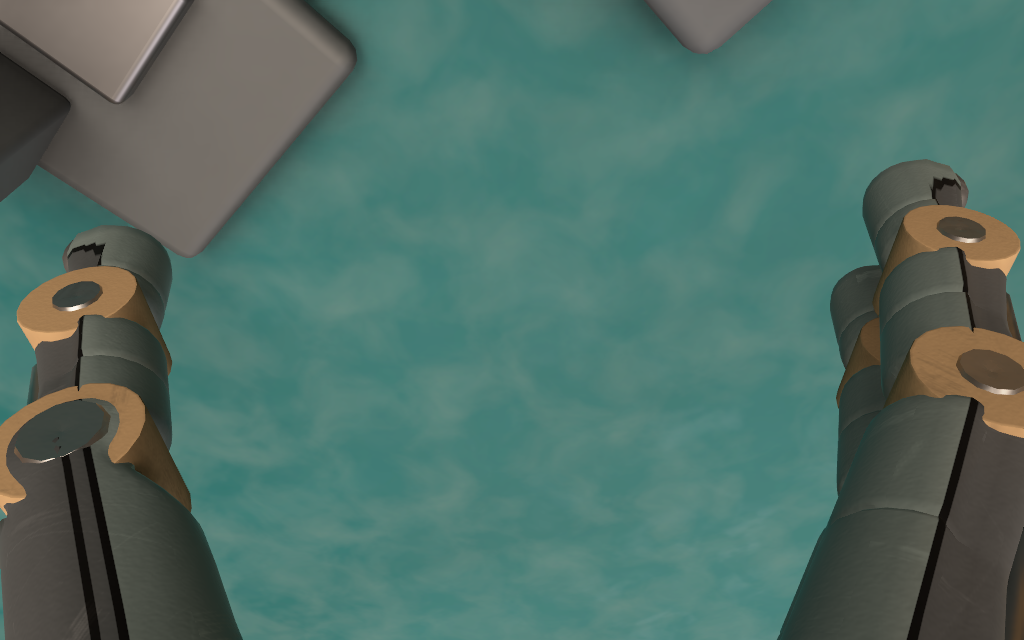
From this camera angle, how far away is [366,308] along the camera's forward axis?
15.10 inches

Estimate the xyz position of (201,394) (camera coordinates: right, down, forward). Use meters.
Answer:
(-0.186, 0.045, 0.423)

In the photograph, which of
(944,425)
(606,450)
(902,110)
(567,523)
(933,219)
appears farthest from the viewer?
(567,523)

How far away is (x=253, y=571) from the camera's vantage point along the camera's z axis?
0.537 meters

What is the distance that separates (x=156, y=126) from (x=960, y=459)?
32.1 cm

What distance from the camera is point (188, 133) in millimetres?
303

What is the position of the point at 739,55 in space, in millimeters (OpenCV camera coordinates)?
(97, -113, 301)

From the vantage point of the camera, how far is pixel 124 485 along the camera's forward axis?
72mm

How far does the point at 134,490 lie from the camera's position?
2.84 inches

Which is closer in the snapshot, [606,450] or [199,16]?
[199,16]

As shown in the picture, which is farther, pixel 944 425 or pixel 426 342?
pixel 426 342

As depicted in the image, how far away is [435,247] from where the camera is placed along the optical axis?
36.0cm

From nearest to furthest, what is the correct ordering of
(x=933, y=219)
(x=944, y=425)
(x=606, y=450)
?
(x=944, y=425)
(x=933, y=219)
(x=606, y=450)

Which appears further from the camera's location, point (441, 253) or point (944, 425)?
point (441, 253)

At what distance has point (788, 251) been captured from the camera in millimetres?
362

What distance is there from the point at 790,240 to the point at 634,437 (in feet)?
0.521

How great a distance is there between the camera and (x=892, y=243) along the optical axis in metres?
0.098

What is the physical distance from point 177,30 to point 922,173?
10.80 inches

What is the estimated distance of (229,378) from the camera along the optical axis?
415 mm

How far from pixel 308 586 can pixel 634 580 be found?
0.254 meters

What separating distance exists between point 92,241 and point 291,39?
196 millimetres

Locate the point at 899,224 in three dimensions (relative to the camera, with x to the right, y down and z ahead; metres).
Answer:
(0.053, -0.013, 0.097)

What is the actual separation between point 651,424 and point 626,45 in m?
0.233
